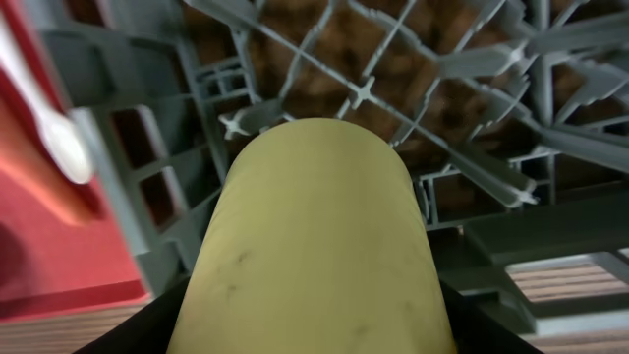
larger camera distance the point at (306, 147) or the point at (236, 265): the point at (306, 147)
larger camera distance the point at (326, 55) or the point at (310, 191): the point at (326, 55)
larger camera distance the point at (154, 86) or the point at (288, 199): the point at (154, 86)
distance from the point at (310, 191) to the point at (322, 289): 25 mm
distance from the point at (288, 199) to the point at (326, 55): 147 mm
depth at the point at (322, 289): 60 mm
